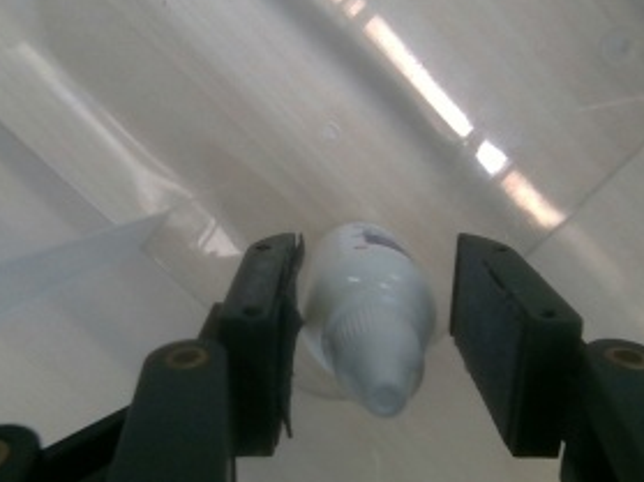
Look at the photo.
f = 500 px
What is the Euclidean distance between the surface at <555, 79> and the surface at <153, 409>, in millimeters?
~148 millimeters.
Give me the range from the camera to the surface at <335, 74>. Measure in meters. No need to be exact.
~0.15 meters.
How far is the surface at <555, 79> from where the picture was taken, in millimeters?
~152 millimeters.
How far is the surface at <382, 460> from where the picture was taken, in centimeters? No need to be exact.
~18 centimeters.
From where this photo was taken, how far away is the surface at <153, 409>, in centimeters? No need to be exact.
~6 centimeters.
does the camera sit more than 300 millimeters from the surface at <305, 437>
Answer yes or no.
No.
